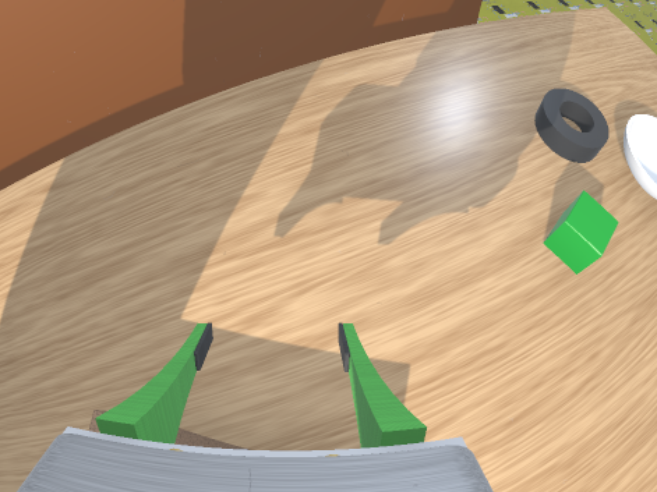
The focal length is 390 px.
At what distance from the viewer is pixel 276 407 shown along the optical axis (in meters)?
0.195

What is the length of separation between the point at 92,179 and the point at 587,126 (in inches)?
15.50

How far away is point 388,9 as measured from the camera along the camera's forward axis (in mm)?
546

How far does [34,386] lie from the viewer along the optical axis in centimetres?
19.5

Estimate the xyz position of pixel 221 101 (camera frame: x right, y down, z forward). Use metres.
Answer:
(-0.084, -0.114, 0.284)

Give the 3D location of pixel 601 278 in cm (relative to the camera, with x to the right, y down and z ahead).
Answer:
(18.2, 2.4, 21.6)

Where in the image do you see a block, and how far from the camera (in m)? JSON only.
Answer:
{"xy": [582, 233], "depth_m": 0.195}

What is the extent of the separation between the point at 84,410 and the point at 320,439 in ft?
0.469

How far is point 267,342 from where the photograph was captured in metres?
0.209

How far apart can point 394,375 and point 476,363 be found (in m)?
0.047

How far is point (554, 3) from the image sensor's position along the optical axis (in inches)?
69.39

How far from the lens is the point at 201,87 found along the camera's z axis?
0.548 m

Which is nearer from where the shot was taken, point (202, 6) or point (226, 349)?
point (226, 349)

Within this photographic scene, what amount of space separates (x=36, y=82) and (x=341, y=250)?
19.61 inches

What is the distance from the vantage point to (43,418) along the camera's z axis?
0.611 ft

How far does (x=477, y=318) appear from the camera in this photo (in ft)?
0.691
